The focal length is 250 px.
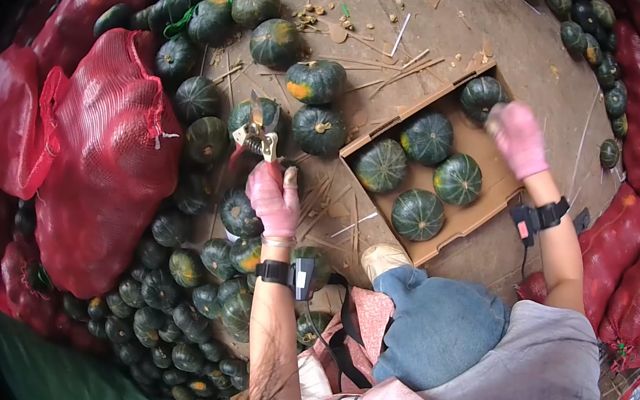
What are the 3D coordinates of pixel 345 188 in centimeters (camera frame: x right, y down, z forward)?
(5.0, -2.3, 48.6)

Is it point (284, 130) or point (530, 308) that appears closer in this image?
point (530, 308)

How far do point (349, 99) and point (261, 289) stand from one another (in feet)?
1.200

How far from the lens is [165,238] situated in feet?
1.464

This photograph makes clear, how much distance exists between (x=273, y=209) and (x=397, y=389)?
0.961ft

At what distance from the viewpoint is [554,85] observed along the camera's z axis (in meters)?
0.355

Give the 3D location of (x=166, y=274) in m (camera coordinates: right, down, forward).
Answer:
(-0.387, 0.179, 0.509)

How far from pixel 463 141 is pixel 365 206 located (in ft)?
0.881

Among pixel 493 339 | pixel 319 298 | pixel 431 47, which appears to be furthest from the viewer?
pixel 319 298

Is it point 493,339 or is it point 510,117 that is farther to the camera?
point 510,117

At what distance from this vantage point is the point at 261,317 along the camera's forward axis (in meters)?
0.334

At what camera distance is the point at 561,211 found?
8.78 inches

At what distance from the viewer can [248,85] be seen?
438 mm

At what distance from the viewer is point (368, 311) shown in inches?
16.23

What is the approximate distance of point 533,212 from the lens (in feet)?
0.880

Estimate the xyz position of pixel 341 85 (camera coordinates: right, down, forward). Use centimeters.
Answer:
(3.2, -18.1, 36.2)

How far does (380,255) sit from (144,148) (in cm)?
45.0

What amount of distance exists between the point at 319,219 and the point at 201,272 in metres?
0.319

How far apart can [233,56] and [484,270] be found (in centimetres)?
76.8

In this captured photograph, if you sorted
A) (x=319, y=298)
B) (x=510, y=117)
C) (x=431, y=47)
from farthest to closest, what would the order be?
(x=319, y=298) → (x=431, y=47) → (x=510, y=117)

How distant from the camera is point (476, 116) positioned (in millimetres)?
371

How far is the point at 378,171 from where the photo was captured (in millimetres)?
398

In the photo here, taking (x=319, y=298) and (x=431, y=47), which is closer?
(x=431, y=47)
